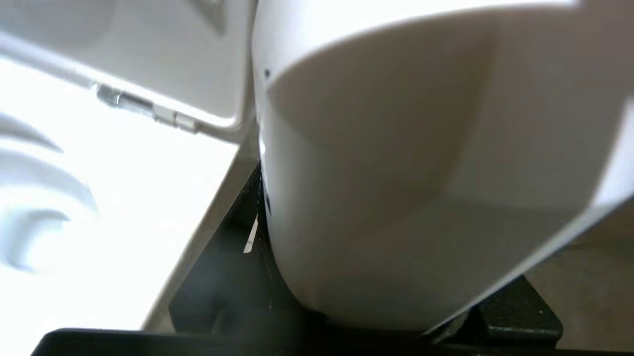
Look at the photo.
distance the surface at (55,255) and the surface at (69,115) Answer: That's roughly 20.2 centimetres.
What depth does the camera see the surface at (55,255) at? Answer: Approximately 40.9 centimetres.
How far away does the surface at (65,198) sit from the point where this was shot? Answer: The camera is 40.2 centimetres from the surface at (65,198).
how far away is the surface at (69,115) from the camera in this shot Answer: Roughly 32.4 centimetres.
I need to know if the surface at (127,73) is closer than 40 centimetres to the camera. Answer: yes
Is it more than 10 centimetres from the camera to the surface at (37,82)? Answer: yes
